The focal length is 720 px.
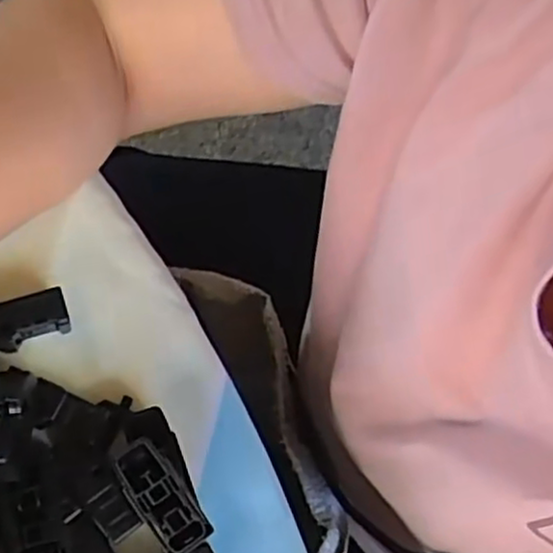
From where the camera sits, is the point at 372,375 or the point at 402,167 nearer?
the point at 402,167

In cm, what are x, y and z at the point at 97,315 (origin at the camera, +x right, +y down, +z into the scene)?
(-8.4, 1.8, 33.1)

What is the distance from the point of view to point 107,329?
0.33m

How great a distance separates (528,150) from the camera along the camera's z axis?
24.6 cm

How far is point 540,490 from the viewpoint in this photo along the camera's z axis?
0.25 metres

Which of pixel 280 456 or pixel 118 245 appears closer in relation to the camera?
pixel 118 245

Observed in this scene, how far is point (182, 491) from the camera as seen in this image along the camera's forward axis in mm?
283

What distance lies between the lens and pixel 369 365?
13.40 inches

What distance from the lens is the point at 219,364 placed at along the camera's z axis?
0.34m

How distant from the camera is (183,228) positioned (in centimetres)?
60.2

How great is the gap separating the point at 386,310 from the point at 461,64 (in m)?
0.10

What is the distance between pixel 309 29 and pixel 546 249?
4.63 inches

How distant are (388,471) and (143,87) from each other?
209 millimetres

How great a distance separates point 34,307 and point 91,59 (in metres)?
0.11

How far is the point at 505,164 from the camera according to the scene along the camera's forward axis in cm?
25.3

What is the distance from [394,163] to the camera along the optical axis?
0.31 metres

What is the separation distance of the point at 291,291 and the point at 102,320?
32.0 cm

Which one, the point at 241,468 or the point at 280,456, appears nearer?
the point at 241,468

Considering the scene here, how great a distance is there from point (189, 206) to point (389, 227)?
314 mm

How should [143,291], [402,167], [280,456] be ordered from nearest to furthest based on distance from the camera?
[402,167], [143,291], [280,456]

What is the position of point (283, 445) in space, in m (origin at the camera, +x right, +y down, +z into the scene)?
(0.005, 0.115, 0.483)

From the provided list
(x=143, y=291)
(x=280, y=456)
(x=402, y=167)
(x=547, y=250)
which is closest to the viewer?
(x=547, y=250)

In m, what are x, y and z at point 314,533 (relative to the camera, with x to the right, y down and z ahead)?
(0.026, 0.172, 0.470)
